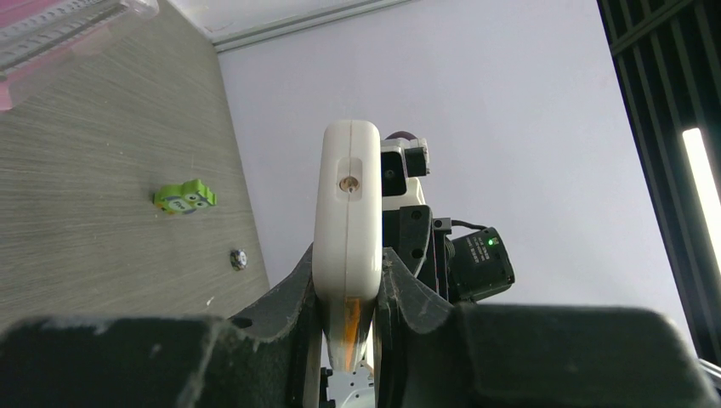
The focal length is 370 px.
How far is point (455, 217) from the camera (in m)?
0.871
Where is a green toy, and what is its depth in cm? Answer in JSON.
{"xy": [186, 197], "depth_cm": 49.1}
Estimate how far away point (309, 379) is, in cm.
7.8
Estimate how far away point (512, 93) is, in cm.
87.1
